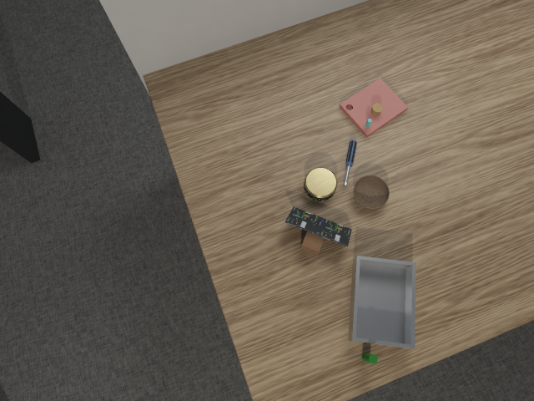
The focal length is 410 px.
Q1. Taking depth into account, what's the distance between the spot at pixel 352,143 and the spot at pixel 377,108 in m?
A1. around 0.120 m

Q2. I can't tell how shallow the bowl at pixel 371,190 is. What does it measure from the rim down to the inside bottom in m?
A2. around 0.025 m

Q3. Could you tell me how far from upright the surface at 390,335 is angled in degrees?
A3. around 90°

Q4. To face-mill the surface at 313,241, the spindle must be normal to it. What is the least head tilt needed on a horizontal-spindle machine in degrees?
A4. around 90°

